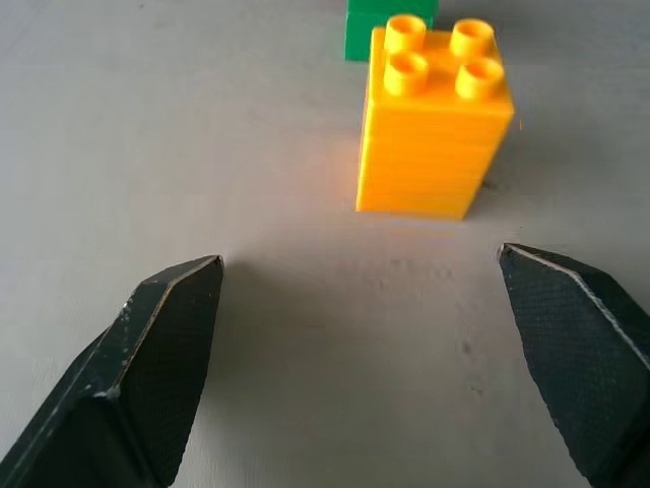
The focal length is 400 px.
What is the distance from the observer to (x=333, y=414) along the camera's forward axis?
3.35 inches

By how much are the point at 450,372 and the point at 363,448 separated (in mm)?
26

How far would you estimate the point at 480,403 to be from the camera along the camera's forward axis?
0.09 metres

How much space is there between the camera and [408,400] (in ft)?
0.29

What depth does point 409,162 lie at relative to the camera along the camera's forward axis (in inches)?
3.68

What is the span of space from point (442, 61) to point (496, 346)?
67 mm

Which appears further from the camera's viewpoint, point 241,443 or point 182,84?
point 182,84

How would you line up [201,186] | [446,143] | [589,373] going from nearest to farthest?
[589,373] < [446,143] < [201,186]

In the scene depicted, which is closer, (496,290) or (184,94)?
(496,290)

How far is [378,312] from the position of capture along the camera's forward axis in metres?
0.10

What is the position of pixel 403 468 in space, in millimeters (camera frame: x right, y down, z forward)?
(16, 45, 80)

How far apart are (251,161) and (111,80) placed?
6.8 cm

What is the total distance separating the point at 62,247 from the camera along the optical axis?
10.6cm

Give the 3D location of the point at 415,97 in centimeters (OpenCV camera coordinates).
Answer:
(1.9, -3.1, 8.3)

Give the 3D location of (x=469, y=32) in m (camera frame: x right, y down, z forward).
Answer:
(0.033, -0.048, 0.090)

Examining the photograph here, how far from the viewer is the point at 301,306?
0.325 feet

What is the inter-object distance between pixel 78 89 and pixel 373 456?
0.496 ft

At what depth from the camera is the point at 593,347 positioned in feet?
0.21

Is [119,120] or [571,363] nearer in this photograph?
[571,363]

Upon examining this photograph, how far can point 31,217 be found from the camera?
4.37 inches

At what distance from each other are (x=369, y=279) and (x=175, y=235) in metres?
0.05

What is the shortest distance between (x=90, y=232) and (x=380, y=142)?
0.08 meters

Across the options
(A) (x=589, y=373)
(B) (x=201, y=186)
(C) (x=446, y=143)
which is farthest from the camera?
(B) (x=201, y=186)
